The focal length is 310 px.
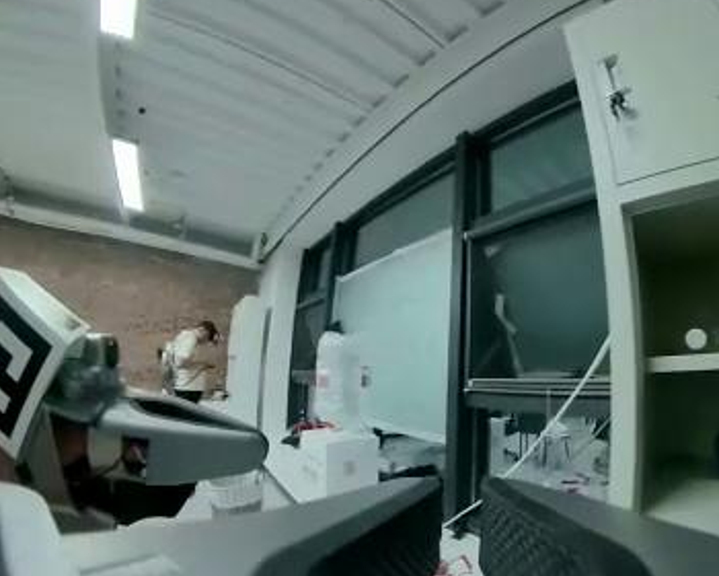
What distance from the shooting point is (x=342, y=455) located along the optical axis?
127.7cm

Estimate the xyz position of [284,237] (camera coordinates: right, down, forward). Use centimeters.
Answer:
(-90.4, -60.1, 389.8)

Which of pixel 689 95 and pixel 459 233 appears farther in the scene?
pixel 459 233

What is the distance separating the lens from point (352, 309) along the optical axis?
273.4 cm

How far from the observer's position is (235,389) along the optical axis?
3458mm

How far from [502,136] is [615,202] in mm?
1625

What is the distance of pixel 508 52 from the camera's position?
123.0 centimetres

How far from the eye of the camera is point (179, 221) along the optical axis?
392.6cm

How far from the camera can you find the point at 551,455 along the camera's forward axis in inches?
45.13

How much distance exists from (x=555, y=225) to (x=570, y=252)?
0.502ft

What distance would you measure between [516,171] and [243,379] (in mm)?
3370

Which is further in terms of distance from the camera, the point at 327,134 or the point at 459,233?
the point at 327,134

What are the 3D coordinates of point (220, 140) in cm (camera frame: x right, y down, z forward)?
(-122.4, -124.0, 265.4)

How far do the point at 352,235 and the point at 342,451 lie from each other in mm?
2292

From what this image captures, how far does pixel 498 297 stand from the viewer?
1.45 metres

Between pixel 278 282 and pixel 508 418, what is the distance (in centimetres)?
310.8

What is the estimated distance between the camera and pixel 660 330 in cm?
47.0

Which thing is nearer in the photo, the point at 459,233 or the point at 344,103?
the point at 459,233

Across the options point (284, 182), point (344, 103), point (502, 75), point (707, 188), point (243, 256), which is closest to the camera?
point (707, 188)

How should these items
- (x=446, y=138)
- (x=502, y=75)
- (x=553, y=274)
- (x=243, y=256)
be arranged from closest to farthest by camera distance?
(x=553, y=274) → (x=502, y=75) → (x=446, y=138) → (x=243, y=256)

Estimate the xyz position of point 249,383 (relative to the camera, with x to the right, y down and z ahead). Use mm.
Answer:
(-1276, 1038, 3532)

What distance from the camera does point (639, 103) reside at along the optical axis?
1.009 feet

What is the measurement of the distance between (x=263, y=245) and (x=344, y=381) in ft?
11.52
